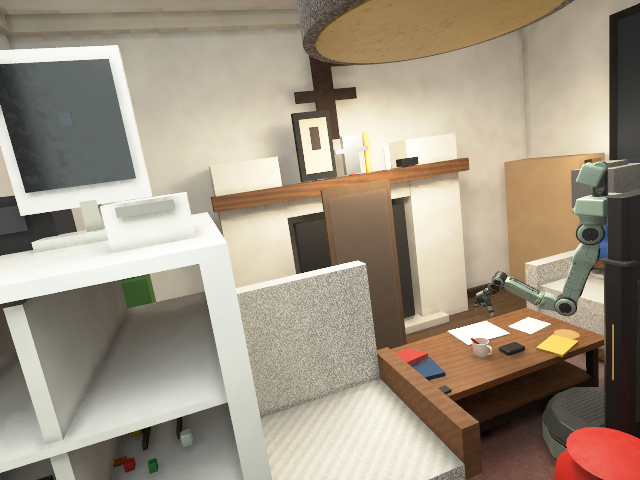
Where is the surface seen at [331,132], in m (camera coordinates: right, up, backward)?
(0.108, 1.011, -3.639)

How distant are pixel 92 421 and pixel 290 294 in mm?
976

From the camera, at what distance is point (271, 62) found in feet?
11.505

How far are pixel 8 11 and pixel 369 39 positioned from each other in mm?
2571

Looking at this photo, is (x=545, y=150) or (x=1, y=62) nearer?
(x=1, y=62)

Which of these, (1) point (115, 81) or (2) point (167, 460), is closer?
(2) point (167, 460)

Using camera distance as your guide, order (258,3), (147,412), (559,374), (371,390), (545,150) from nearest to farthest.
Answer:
(147,412) < (371,390) < (559,374) < (258,3) < (545,150)

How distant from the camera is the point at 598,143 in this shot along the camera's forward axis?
3.751 m

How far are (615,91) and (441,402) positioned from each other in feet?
11.384

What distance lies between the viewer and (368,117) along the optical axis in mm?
3873

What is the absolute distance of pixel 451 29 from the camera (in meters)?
2.426

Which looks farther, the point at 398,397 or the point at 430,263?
the point at 430,263

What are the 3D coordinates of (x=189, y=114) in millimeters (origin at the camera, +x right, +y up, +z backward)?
(-1129, 1086, -3349)

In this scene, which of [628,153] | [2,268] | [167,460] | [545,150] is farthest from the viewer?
[545,150]

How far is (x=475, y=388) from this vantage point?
2090mm

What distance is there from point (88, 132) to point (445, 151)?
3171mm

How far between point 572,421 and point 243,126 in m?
3.181

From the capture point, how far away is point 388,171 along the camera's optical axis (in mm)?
3494

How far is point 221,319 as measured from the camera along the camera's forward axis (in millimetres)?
1057

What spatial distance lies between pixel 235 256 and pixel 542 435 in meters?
2.469

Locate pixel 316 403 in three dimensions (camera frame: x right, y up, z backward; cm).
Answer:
(-1.8, -83.3, -197.2)

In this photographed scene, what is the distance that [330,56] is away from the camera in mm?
2641

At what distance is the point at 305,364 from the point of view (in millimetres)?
1960
